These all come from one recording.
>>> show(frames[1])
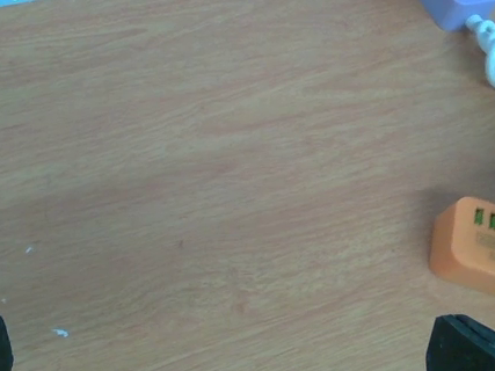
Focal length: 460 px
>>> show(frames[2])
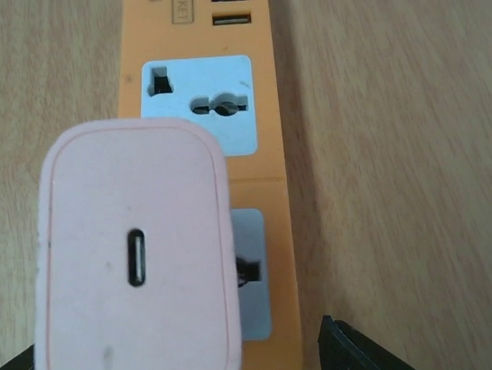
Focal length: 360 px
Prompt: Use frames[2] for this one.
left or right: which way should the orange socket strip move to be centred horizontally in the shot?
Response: Right.

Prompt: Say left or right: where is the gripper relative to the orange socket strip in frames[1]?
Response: Left.

